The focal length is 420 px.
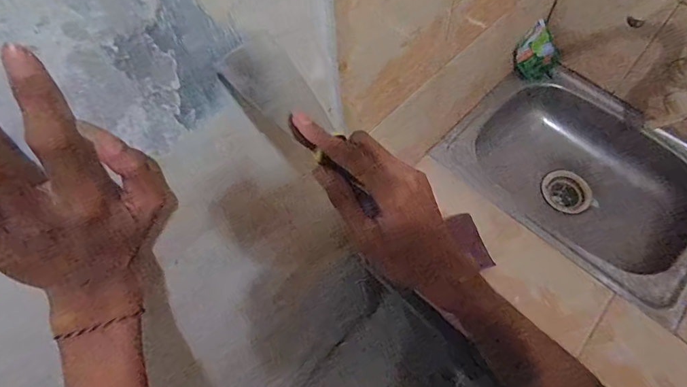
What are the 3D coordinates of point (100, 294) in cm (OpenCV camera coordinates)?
(-17.0, 7.0, 32.3)

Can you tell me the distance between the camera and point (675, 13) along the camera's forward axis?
2.122 ft

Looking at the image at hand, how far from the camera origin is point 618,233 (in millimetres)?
809

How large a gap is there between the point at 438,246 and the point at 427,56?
0.31m

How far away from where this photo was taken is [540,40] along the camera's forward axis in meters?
0.83

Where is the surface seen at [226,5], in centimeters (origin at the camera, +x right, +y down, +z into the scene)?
(-7.7, -12.7, 28.5)

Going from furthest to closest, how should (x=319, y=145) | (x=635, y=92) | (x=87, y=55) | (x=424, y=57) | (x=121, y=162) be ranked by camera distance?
(x=635, y=92)
(x=424, y=57)
(x=319, y=145)
(x=121, y=162)
(x=87, y=55)

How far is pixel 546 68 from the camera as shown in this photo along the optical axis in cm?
86.8

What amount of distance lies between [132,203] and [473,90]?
71.8cm

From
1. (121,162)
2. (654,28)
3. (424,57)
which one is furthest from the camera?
(654,28)

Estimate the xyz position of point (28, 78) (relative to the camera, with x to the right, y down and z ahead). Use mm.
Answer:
(-157, -59, 226)

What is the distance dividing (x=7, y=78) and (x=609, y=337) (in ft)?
2.50

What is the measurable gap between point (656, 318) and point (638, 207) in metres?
0.26

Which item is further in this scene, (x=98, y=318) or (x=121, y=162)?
(x=98, y=318)

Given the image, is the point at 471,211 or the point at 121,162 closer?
the point at 121,162

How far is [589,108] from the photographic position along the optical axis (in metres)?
0.86

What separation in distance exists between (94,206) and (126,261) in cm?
6.1

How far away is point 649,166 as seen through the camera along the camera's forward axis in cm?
80.3

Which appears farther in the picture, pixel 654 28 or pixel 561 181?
pixel 561 181

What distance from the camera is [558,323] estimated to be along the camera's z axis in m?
0.65

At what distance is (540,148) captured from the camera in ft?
2.98

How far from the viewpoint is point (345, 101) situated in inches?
18.37

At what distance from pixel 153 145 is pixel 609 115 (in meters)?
0.89
